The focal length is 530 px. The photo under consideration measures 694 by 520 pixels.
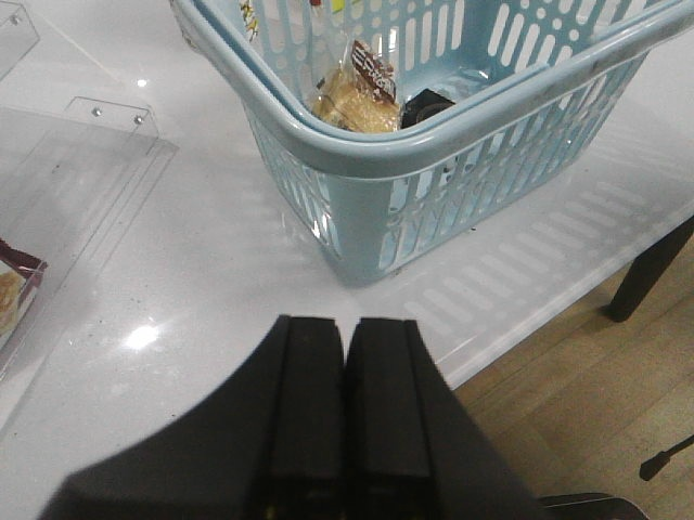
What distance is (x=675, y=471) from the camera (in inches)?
40.45

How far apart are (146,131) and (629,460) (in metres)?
1.053

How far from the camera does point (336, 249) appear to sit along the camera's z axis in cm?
40.0

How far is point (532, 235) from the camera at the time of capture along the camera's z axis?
0.448m

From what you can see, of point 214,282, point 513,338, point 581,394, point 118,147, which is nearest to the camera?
point 513,338

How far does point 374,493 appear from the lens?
0.070 metres

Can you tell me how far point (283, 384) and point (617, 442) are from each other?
3.861 ft

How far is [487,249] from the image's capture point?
440mm

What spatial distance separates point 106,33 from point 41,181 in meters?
0.225

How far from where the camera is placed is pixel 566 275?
42.5 centimetres

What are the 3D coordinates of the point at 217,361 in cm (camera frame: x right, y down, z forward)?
(-9.6, 9.2, 39.2)

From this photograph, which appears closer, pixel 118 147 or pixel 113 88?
pixel 118 147

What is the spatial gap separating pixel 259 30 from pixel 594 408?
1.032 metres

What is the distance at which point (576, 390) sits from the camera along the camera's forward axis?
112.0 cm

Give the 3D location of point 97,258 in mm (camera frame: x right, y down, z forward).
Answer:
(-208, 19, 444)

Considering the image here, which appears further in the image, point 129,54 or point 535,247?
point 129,54

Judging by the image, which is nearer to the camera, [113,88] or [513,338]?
[513,338]

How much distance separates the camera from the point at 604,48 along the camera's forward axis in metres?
0.287

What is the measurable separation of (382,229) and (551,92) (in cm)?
12.9

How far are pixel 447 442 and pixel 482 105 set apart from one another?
21.9 cm

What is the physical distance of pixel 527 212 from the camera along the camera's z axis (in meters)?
0.460

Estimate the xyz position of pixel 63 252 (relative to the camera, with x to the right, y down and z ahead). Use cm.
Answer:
(-23.8, 1.4, 44.8)

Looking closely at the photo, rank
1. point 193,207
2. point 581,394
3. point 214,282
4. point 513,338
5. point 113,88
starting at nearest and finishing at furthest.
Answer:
point 513,338, point 214,282, point 193,207, point 113,88, point 581,394
